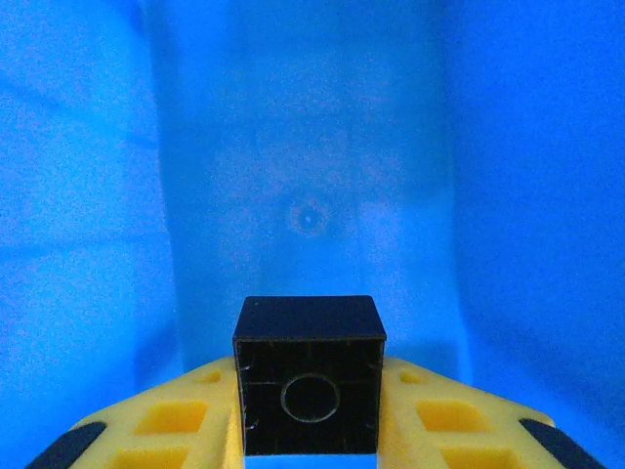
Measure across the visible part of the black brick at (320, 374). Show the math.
Physical size ~ 2.9 cm
Edges: (239, 376), (380, 374)
Size in pixels = sqrt((380 - 239)**2 + (376 - 374)**2) = 141 px
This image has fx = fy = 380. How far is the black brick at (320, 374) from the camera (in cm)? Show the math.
Distance = focal length * physical size / size in pixels = 380 * 2.9 / 141 = 7.8 cm
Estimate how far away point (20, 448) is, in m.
0.088
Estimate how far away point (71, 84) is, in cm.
11.4
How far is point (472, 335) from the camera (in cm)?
16.5
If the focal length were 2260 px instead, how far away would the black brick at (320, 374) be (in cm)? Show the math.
Distance = focal length * physical size / size in pixels = 2260 * 2.9 / 141 = 46.5 cm
